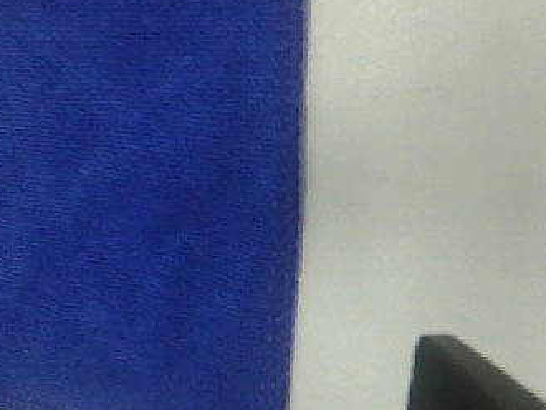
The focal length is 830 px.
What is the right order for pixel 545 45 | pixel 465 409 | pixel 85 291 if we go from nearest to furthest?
pixel 465 409
pixel 545 45
pixel 85 291

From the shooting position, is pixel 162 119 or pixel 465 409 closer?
pixel 465 409

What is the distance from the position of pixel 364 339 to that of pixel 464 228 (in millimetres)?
34

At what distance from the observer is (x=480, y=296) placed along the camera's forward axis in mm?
172

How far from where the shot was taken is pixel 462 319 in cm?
17.5

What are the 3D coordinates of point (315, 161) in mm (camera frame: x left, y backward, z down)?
(-9, -180, -9)

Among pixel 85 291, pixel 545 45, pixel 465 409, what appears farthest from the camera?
pixel 85 291

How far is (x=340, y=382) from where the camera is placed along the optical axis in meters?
0.191

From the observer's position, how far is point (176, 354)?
0.656ft

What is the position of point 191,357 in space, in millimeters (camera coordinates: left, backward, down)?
(20, -199, 37)

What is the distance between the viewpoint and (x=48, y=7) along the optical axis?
18.5 cm

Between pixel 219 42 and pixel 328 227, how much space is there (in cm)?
4.6

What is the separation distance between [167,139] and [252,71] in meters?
0.026

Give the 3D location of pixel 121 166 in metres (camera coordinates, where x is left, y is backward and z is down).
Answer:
(0.035, -0.190, -0.009)

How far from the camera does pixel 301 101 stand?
6.89 inches

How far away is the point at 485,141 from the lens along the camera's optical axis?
16.3 cm

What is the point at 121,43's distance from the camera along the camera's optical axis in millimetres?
181

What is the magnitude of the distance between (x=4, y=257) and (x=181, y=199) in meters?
0.056

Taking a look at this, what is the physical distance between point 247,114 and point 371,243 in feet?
0.124

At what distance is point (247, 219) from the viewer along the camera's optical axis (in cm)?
18.4

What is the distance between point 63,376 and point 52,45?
0.087 metres

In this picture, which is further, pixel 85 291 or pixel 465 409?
pixel 85 291
